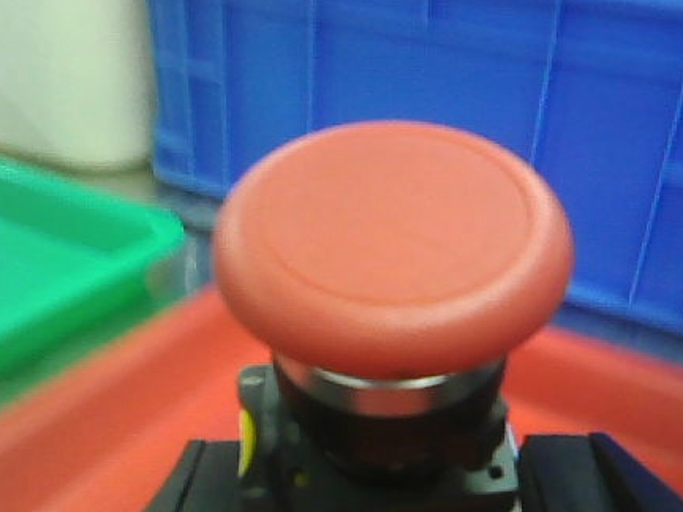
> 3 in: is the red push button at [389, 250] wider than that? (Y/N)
N.
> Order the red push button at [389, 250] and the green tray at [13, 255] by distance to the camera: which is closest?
The red push button.
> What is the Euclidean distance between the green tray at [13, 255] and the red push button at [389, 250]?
0.416 m.
